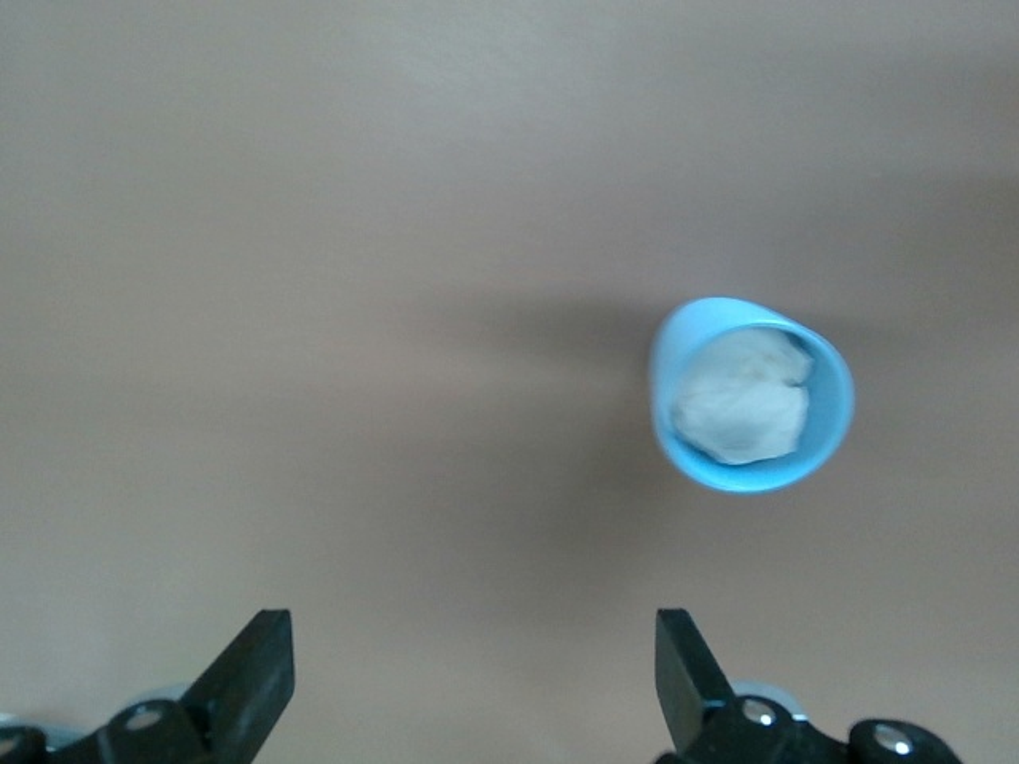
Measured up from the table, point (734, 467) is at 8 centimetres.
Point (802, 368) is 7 centimetres above the table.
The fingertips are 21 centimetres off the table.
